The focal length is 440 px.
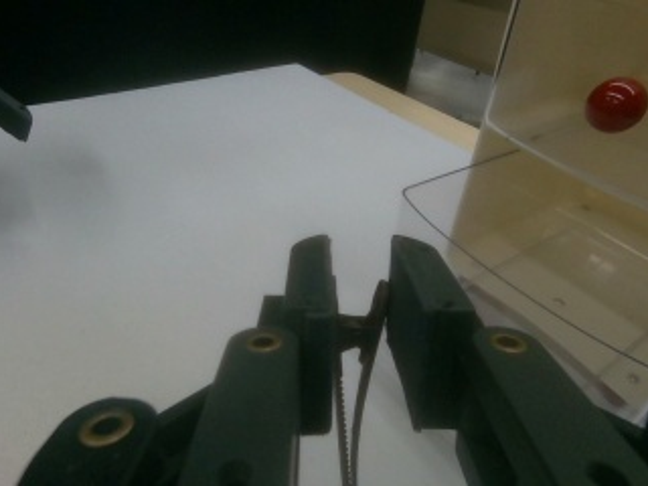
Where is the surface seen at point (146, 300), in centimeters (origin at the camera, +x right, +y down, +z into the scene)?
(-10.4, 3.4, 25.7)

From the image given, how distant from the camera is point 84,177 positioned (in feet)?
1.167

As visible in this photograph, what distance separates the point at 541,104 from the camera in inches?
6.69

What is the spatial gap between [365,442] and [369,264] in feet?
0.396

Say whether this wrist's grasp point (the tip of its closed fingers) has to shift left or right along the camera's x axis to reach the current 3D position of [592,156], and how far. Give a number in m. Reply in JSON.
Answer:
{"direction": "right", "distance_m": 0.089}

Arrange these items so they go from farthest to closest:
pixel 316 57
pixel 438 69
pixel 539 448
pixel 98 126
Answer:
pixel 438 69 → pixel 316 57 → pixel 98 126 → pixel 539 448

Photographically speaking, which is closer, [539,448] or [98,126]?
[539,448]

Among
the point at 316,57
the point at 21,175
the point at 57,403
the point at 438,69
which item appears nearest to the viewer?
the point at 57,403

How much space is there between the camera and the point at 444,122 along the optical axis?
20.19 inches

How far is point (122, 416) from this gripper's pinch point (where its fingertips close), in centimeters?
6.7

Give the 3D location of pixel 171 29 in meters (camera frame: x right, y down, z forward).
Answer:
(-0.266, -0.372, 0.758)

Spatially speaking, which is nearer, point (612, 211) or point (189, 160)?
point (612, 211)

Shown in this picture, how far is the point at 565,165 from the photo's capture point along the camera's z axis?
0.546 ft

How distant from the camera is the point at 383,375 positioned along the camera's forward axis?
8.84 inches

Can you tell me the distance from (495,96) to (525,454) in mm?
170

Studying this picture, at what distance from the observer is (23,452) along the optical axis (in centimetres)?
18.7

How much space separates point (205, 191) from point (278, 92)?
213 millimetres

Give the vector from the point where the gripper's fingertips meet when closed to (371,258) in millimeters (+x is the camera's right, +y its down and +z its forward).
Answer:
(24, 4, 183)

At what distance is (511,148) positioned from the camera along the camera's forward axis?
0.231 m

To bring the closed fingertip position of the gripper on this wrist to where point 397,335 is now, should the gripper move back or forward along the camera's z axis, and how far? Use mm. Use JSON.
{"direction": "back", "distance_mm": 23}

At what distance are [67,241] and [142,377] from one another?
0.433 ft

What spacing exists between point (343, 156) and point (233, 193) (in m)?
0.111

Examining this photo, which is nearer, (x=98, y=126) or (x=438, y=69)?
(x=98, y=126)

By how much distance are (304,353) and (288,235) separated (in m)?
0.238

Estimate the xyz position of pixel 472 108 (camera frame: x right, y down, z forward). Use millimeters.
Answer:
(693, -629, 2054)

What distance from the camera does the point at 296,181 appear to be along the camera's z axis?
367 millimetres

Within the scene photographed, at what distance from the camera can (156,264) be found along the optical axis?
0.281 metres
